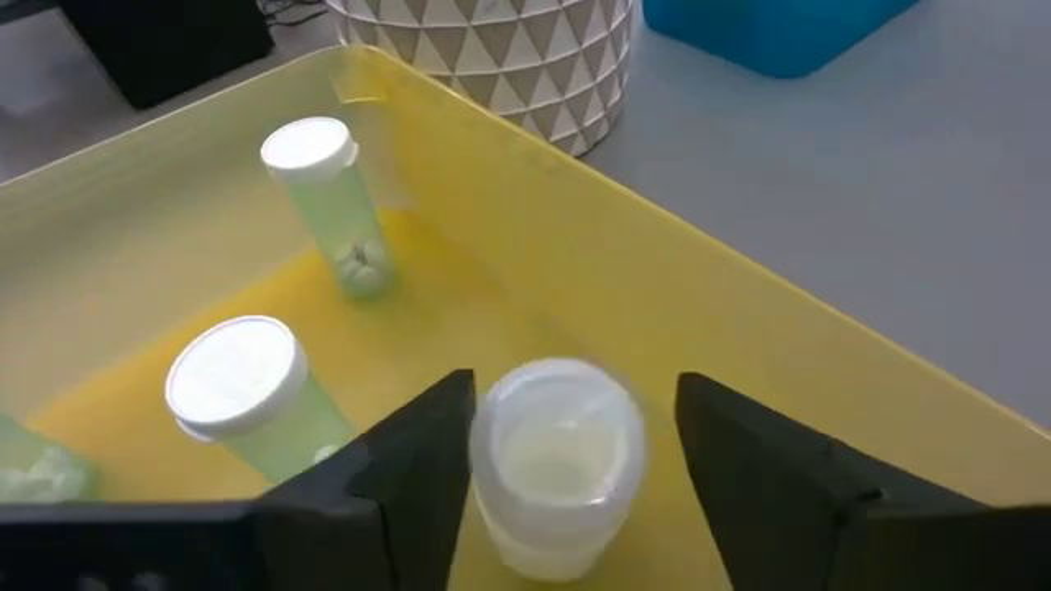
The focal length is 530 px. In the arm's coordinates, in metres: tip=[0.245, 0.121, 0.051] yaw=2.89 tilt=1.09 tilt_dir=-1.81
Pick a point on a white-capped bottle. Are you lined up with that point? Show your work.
White-capped bottle: pixel (557, 465)
Where the gripper would land, going straight down: (579, 393)
Error right in the picture ≈ -0.005 m
Error up in the picture ≈ -0.018 m
Picture right, in the arm's axes = (cos(yaw), sin(yaw)) = (cos(2.89), sin(2.89)) = (-0.969, 0.249)
Picture up, in the arm's axes = (-sin(yaw), cos(yaw)) = (-0.249, -0.969)
Move = error right × picture right + error up × picture up = -0.005 × (-0.969, 0.249) + (-0.018) × (-0.249, -0.969) = (0.009, 0.016) m
Goal = tip + move = (0.245, 0.121) + (0.009, 0.016) = (0.254, 0.137) m
Length of the move = √(0.009² + 0.016²) = 0.018 m
Lined up (within 0.02 m)? 0.018 < 0.02, so yes
